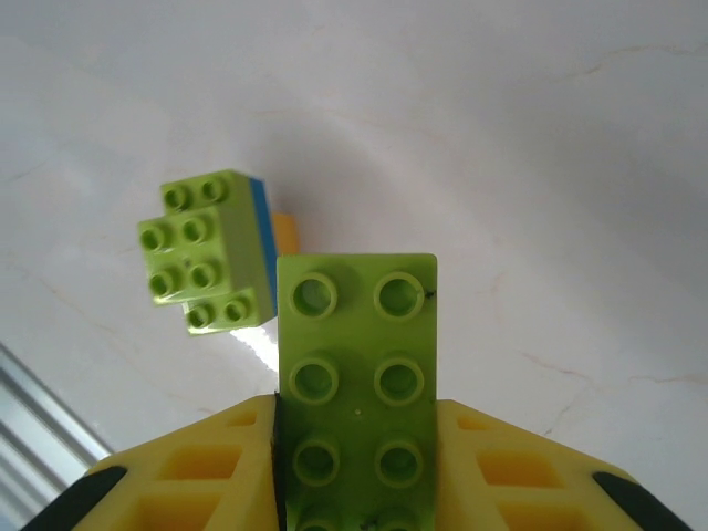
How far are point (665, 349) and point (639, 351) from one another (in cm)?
1.2

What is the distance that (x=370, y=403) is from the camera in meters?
0.082

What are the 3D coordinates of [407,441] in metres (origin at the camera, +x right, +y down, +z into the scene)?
(0.010, 0.032, 0.080)

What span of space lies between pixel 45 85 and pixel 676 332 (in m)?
0.383

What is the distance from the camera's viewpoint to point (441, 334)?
237mm

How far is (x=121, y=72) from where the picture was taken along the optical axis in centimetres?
25.5

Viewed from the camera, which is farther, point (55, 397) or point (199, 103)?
point (55, 397)

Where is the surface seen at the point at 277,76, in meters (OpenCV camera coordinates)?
(-0.042, -0.105, 0.241)

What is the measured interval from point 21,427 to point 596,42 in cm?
41.1

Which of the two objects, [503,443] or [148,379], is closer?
[503,443]

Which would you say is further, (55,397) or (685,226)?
(55,397)

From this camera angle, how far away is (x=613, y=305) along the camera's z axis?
0.222 meters

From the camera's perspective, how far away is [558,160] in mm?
221

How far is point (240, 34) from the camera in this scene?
242 millimetres

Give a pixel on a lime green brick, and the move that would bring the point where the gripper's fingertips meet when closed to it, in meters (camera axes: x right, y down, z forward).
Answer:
(356, 366), offset (0.000, -0.015, -0.012)

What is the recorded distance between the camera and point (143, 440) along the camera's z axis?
0.890 feet

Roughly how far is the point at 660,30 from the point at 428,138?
0.396 ft

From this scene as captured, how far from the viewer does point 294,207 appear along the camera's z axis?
245 mm
